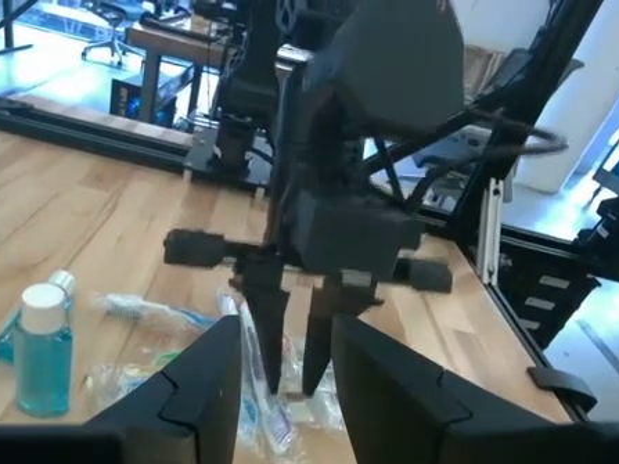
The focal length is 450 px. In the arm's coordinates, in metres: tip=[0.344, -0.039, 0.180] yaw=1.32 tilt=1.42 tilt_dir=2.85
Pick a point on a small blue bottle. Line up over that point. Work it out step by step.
Small blue bottle: at (43, 333)
Spot straight below the gripper: below the picture
Error right in the picture ~ -0.103 m
Error up in the picture ~ 0.113 m
Picture right, in the arm's axes = (cos(yaw), sin(yaw)) = (cos(1.32), sin(1.32)) = (0.248, 0.969)
Picture up, in the arm's axes = (-sin(yaw), cos(yaw)) = (-0.969, 0.248)
Move = error right * picture right + error up * picture up = -0.103 * (0.248, 0.969) + 0.113 * (-0.969, 0.248) = (-0.135, -0.072) m
Goal = tip + move = (0.344, -0.039) + (-0.135, -0.072) = (0.209, -0.111) m
Distance to move = sqrt((-0.135)**2 + (-0.072)**2) = 0.153 m
Already lined up (within 0.02 m)? 0.153 >= 0.02, so no
